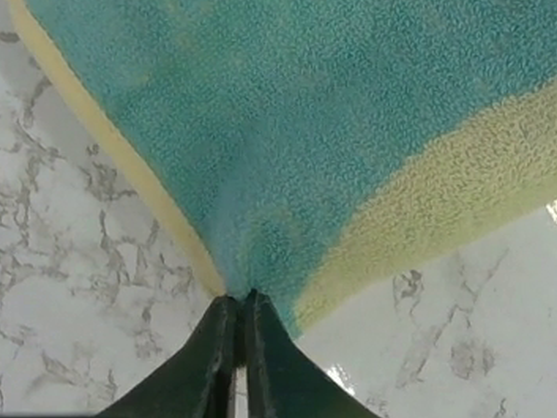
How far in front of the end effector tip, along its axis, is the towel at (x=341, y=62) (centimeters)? 4.1 cm in the pointing direction.
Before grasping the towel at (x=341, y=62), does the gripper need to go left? no
